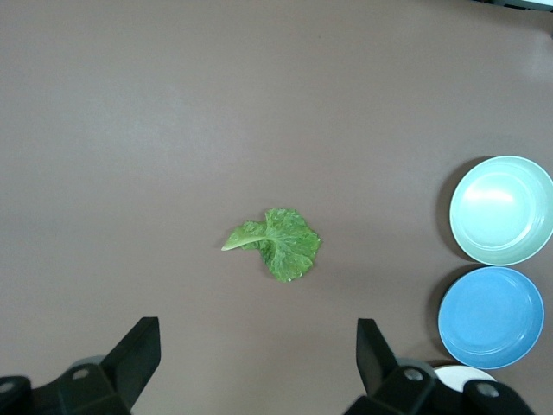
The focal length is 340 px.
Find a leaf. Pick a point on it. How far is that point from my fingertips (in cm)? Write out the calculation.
Where the fingertips would meet: at (258, 338), depth: about 16.4 cm
Leaf: at (276, 245), depth: about 59.8 cm
Ahead = object depth - fingertip depth = 59.8 - 16.4 = 43.4 cm
Right of the fingertips: about 0.6 cm
Down from the fingertips: about -0.2 cm
Straight-line distance = sqrt(ahead^2 + right^2 + down^2) = sqrt(43.4^2 + 0.6^2 + (-0.2)^2) = 43.4 cm
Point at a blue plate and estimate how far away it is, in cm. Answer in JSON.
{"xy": [490, 317], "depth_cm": 63.0}
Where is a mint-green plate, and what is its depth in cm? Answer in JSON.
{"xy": [501, 210], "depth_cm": 61.0}
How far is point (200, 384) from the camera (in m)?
0.641
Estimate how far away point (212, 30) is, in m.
0.575
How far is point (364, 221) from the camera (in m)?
0.616
